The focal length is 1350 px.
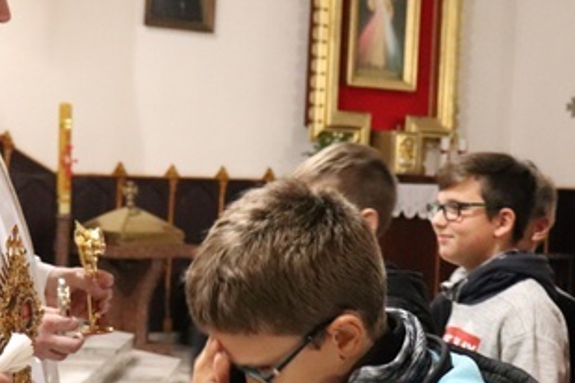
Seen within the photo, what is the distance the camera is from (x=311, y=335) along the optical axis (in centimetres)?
152

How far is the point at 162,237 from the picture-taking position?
903cm

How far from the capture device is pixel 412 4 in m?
11.9

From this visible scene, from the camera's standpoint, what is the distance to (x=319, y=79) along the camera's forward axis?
11232 mm

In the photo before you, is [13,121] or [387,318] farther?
[13,121]

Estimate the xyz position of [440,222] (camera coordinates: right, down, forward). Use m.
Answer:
(0.36, 0.07, 3.24)

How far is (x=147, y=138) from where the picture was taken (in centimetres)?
1050

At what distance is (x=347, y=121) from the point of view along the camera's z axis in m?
11.4

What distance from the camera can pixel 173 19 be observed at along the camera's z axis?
1056 centimetres

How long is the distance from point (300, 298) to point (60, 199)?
22.2 feet

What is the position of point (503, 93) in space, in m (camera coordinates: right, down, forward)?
(2.01, -0.91, 12.78)

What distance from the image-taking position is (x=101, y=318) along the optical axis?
2.60 metres

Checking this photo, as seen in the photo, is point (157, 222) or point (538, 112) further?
point (538, 112)

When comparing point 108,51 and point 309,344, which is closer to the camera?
point 309,344

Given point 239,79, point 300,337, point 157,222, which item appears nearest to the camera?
point 300,337

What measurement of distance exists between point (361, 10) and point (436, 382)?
10.2 m

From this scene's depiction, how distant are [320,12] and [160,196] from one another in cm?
208

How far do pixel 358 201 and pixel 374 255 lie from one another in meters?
1.24

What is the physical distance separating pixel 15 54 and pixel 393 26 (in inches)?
139

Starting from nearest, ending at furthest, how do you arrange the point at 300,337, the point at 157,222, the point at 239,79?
1. the point at 300,337
2. the point at 157,222
3. the point at 239,79

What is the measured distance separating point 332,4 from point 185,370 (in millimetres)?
3889

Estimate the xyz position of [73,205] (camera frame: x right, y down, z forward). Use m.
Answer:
(-1.60, 0.10, 10.07)

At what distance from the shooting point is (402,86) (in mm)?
11811
